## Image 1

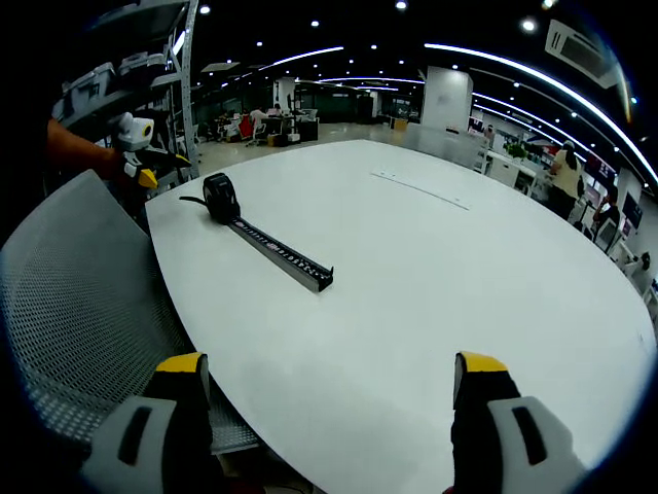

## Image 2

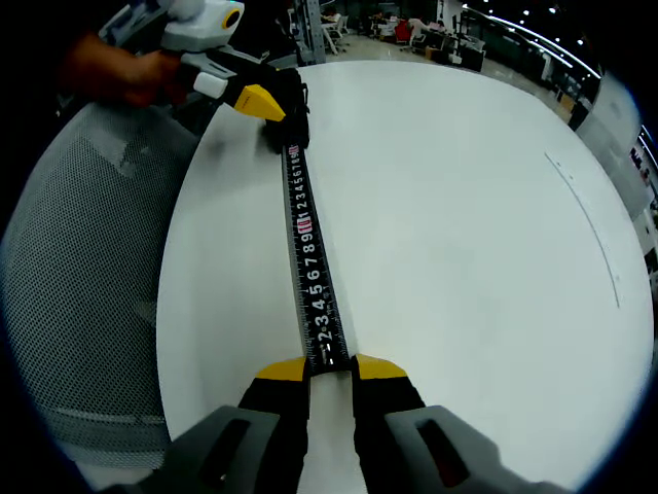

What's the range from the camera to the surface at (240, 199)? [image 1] 450 mm
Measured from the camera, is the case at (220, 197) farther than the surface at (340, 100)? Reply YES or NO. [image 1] NO
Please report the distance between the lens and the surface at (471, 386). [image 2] 109 mm
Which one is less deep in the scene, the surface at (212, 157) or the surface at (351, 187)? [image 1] the surface at (351, 187)
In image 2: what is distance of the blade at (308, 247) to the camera 154 mm
